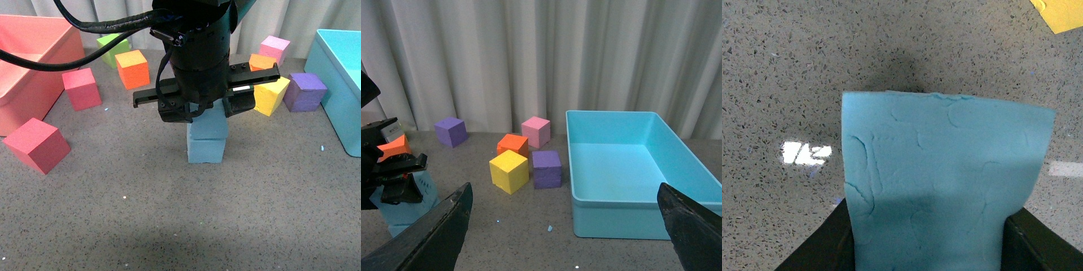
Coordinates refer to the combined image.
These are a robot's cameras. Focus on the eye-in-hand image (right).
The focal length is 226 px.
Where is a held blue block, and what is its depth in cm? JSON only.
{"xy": [947, 169], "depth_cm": 6.6}
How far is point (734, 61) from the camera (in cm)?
15.2
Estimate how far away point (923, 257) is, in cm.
6.9
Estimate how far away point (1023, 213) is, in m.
0.07
